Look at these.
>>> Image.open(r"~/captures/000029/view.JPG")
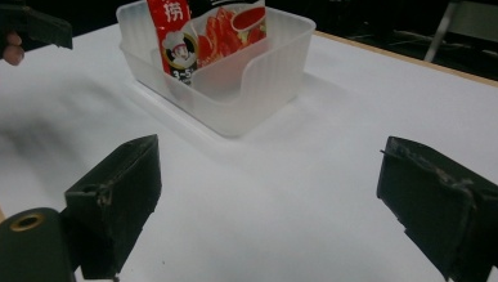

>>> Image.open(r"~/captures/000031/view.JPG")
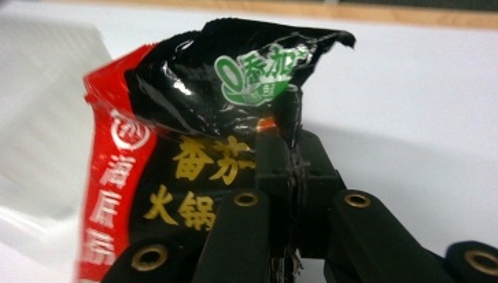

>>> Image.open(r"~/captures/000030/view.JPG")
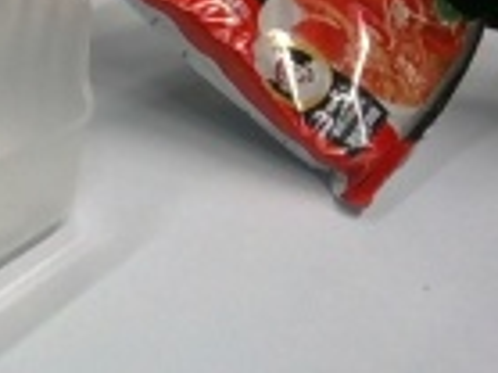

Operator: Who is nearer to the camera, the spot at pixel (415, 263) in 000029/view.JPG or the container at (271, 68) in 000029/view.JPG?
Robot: The spot at pixel (415, 263) in 000029/view.JPG is closest.
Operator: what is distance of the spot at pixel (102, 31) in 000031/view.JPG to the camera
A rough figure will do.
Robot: That's 0.42 m.
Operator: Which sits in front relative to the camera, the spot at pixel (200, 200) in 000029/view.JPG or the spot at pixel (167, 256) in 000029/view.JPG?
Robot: Looks like the spot at pixel (167, 256) in 000029/view.JPG.
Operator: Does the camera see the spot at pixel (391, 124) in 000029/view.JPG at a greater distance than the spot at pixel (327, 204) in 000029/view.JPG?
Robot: yes
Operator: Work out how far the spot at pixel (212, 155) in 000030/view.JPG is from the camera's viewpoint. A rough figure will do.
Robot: The depth is 0.38 m.
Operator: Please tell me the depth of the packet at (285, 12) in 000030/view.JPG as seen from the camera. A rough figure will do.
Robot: It's about 0.38 m away.
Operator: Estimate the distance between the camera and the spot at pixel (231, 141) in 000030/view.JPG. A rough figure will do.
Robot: It's about 0.39 m away.
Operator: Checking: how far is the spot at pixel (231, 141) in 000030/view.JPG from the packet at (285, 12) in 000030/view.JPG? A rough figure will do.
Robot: Close to 0.07 m.
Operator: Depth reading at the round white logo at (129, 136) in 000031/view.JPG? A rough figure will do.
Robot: Around 0.15 m.
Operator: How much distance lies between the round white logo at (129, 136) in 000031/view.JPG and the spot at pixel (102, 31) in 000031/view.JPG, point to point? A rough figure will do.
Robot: 0.34 m
